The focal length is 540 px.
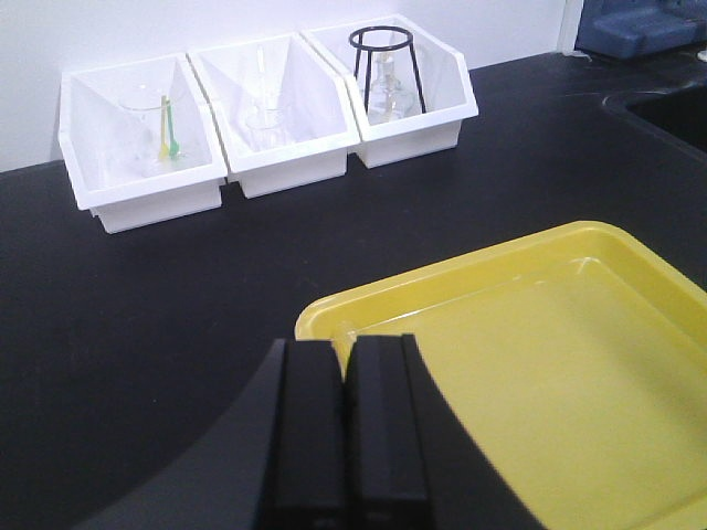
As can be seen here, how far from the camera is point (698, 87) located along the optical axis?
81.4 centimetres

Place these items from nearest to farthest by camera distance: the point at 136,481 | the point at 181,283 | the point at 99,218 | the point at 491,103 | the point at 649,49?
1. the point at 136,481
2. the point at 181,283
3. the point at 99,218
4. the point at 491,103
5. the point at 649,49

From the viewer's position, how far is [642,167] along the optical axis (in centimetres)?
66.1

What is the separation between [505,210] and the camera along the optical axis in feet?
1.997

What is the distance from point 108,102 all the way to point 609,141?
25.66 inches

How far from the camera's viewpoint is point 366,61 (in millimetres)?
685

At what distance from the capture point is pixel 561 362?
44.8 cm

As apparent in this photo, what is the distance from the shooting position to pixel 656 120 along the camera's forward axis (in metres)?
0.745

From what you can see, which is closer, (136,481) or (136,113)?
(136,481)

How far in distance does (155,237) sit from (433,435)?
56.5cm

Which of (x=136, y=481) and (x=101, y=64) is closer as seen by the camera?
(x=136, y=481)

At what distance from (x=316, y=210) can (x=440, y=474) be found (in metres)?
0.557

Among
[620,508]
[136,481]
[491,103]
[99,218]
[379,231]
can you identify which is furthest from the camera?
[491,103]

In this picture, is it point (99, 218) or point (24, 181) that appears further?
point (24, 181)

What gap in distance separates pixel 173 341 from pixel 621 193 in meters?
0.506

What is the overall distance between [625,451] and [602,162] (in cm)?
39.4

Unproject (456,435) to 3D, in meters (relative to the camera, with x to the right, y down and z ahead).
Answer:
(0.018, 0.031, 0.086)

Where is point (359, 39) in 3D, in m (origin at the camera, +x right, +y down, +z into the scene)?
(0.024, -0.264, 0.718)

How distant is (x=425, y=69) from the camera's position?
0.734 metres

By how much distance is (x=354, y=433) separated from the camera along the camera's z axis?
0.287ft

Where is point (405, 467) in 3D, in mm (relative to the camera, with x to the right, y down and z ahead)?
(9, 33, 78)

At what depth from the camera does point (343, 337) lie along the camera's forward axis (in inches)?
18.65

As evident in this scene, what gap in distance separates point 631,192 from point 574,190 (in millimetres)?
60
